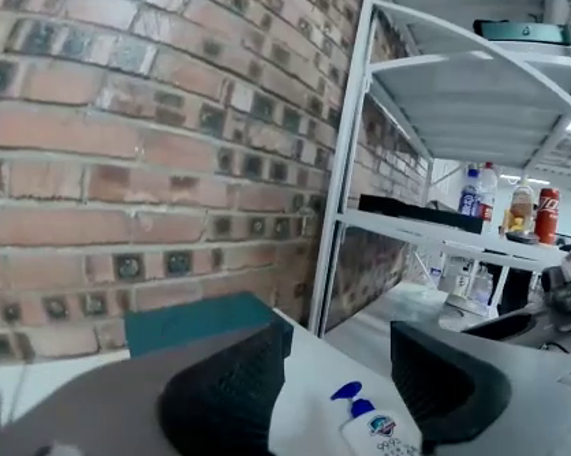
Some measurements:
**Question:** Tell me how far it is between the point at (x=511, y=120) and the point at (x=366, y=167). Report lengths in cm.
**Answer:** 53.4

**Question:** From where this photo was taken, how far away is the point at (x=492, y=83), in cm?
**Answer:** 27.6

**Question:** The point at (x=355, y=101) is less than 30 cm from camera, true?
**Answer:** No

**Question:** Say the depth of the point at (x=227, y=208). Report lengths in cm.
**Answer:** 38.3

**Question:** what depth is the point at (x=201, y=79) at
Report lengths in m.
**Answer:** 0.294

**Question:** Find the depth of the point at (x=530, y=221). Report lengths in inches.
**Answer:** 13.3

